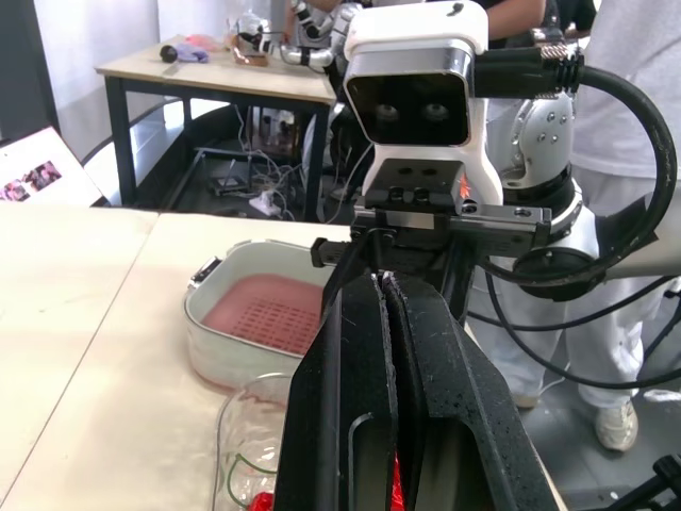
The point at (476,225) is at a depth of 15.2 cm.
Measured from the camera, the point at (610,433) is 110.0 cm away.
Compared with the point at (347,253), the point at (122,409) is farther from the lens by 17.0 cm.
